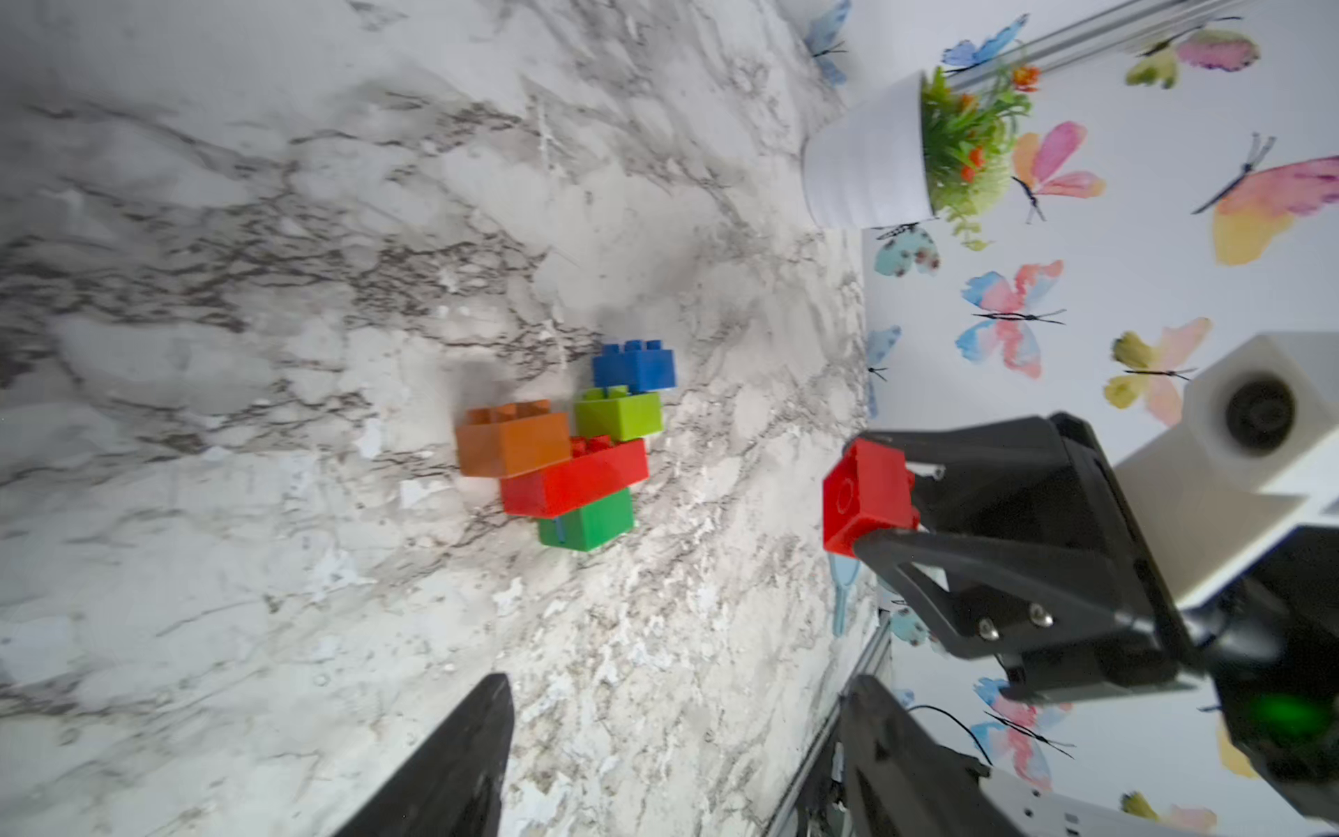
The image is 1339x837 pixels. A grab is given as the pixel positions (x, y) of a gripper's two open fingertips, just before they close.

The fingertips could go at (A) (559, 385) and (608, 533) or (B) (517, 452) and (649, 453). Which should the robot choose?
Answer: A

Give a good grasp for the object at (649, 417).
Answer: [[509, 377], [550, 567]]

